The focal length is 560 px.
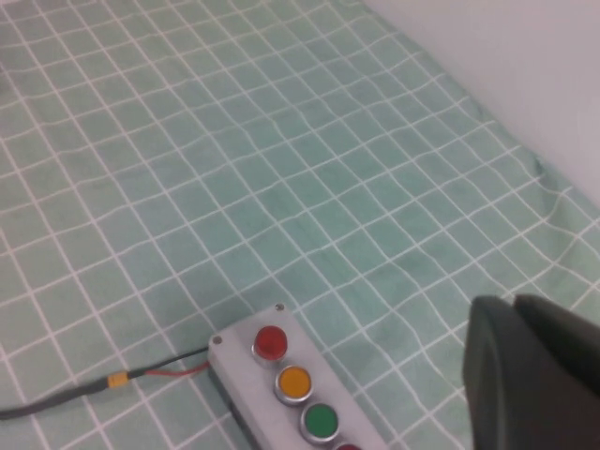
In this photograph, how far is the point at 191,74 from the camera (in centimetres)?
72.7

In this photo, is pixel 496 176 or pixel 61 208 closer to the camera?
pixel 61 208

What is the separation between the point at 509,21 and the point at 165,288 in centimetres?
50.6

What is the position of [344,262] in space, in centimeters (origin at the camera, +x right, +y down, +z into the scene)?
(5.4, 3.3, 58.5)

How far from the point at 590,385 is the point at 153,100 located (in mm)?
668

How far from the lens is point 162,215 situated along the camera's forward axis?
59.0cm

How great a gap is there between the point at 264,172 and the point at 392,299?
20.6 cm

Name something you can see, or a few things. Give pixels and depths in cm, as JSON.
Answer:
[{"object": "box", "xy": [234, 365], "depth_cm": 43.5}]

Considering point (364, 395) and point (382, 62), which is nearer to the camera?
point (364, 395)

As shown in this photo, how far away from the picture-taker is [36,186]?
58.9cm

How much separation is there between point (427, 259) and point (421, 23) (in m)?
0.382

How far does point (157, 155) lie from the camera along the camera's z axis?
0.638m

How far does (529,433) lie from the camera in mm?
67

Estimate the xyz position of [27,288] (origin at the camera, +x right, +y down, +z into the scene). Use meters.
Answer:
(-0.241, 0.052, 0.520)

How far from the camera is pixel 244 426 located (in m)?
0.463

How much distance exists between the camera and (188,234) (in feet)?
1.901

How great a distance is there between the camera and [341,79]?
766 millimetres

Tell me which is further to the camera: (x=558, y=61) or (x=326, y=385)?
(x=558, y=61)
